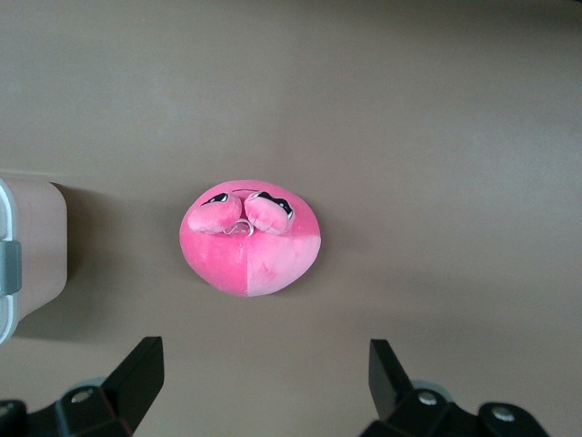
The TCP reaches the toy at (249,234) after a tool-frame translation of 3.8 centimeters left, 1.4 centimeters up and 25.1 centimeters forward.
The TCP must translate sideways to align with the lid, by 31.9 centimeters left.
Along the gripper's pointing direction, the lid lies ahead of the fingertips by 24.9 centimeters.
